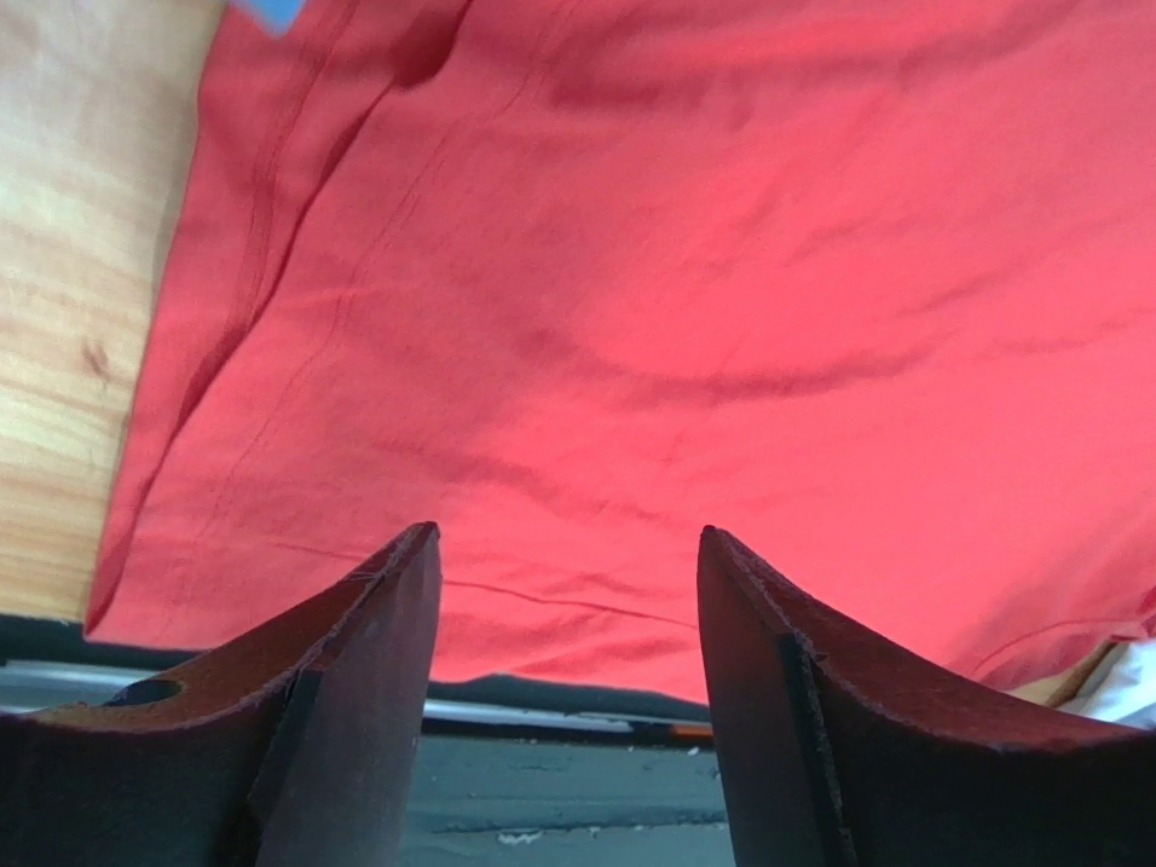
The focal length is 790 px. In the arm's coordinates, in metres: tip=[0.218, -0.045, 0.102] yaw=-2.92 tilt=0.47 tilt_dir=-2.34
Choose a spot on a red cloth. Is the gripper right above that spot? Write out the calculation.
Red cloth: at (837, 276)
Spot straight below the gripper: (435, 320)
Gap right in the picture ≈ 0.141 m
Gap up in the picture ≈ -0.008 m (measured parallel to the ground, though from here the point appears above the landing spot)
Picture right, in the arm's axes = (cos(yaw), sin(yaw)) = (cos(-2.92), sin(-2.92)) = (-0.976, -0.220)
Picture up, in the arm's axes = (-sin(yaw), cos(yaw)) = (0.220, -0.976)
Move = gap right × picture right + gap up × picture up = 0.141 × (-0.976, -0.220) + (-0.008) × (0.220, -0.976) = (-0.139, -0.023) m
Target = tip + move = (0.218, -0.045) + (-0.139, -0.023) = (0.079, -0.068) m
Length of the move = √((-0.139)² + (-0.023)²) = 0.141 m
Lined up (within 0.02 m)? 0.141 ≥ 0.02, so no
